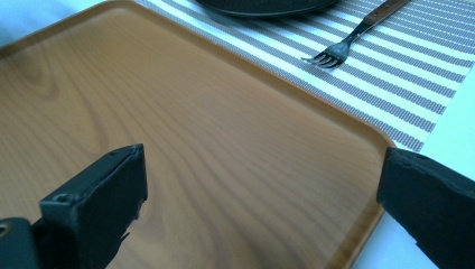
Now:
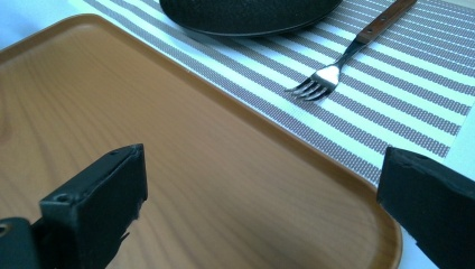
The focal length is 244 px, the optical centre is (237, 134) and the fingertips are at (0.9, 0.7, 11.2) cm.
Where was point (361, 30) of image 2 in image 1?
[367, 14]
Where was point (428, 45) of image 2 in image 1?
[428, 28]
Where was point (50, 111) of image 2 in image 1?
[92, 77]
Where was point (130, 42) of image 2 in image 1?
[161, 22]
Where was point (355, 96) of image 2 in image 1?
[363, 67]
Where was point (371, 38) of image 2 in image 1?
[377, 21]
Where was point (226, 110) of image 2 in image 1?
[249, 75]
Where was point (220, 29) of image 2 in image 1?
[241, 10]
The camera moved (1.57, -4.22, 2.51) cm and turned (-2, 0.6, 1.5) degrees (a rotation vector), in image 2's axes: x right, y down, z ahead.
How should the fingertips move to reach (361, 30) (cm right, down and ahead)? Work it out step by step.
In image 1: (367, 14)
Lens distortion: small
Corrected for the turn = (367, 14) rotated by (2, -0.6, -1.5) degrees = (363, 1)
Shift in y = 1 - 30 = -29 px
Pixels from centre = 1 - 134 = -133 px
Depth = (focal length × move down - pixels from centre × move ahead) / shift = (244 × (-4.22) - (-133) × 2.51) / (-29) = (-1029.68 - (-333.83)) / (-29) = -695.85 / (-29) = 24.0 cm
Right of the camera = (x - centre x) × depth / focal length = (361 - 237) × 24.0 / 244 = 12.2 cm
Down from the camera = (y - centre y) × depth / focal length = (30 - 134) × 24.0 / 244 = -10.2 cm
Offset = (right, down, depth) - fingertips = (12.2, -10.2, 24.0) - (0.9, 0.7, 11.2) = (11.3, -10.9, 12.8) cm
Between the fingers? no
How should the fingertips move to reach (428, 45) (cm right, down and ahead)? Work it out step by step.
In image 1: (428, 28)
Lens distortion: small
Corrected for the turn = (428, 28) rotated by (2, -0.6, -1.5) degrees = (424, 14)
Shift in y = 14 - 45 = -31 px
Pixels from centre = 14 - 134 = -120 px
Depth = (focal length × move down - pixels from centre × move ahead) / shift = (244 × (-4.22) - (-120) × 2.51) / (-31) = (-1029.68 - (-301.2)) / (-31) = -728.48 / (-31) = 23.5 cm
Right of the camera ≈ 18.6 cm
Down from the camera ≈ -8.6 cm
Offset = (right, down, depth) - fingertips = (18.6, -8.6, 23.5) - (0.9, 0.7, 11.2) = (17.7, -9.3, 12.3) cm
Between the fingers? no
